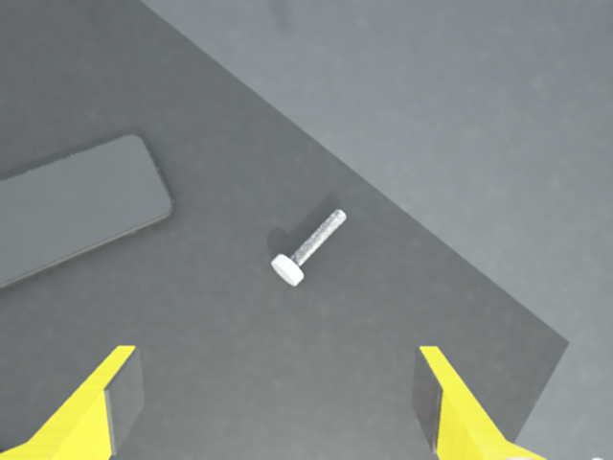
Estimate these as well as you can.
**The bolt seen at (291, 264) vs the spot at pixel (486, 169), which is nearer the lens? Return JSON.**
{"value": "bolt seen at (291, 264)"}

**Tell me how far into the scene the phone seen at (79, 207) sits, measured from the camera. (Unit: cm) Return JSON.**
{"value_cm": 29.5}

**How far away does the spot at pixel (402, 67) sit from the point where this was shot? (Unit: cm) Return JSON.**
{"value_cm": 38.2}

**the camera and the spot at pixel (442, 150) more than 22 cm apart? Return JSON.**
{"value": true}

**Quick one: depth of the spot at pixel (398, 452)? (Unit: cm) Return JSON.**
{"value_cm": 27.2}

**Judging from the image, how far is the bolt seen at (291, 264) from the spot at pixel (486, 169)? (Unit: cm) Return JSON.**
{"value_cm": 19.8}

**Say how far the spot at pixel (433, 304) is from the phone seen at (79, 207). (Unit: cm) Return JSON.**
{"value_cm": 27.2}

